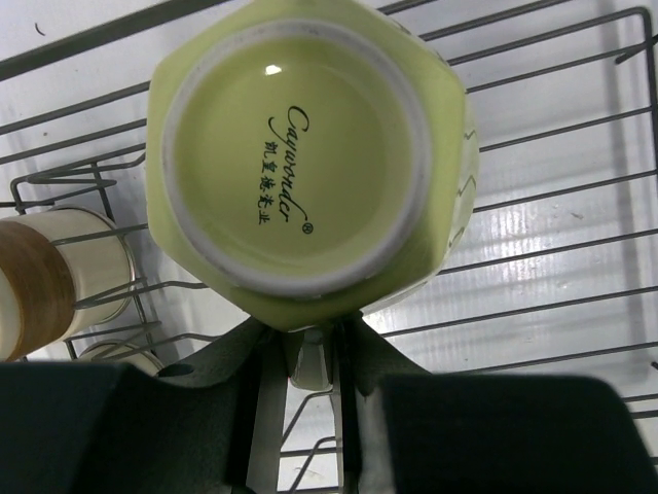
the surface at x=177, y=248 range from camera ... 9 centimetres.
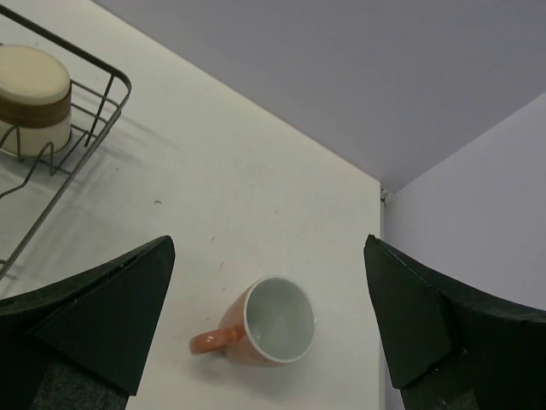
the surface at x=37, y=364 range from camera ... 7 centimetres.
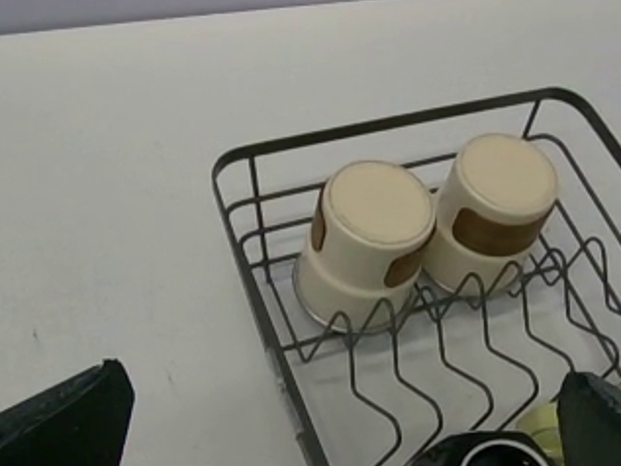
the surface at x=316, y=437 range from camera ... 43 centimetres.
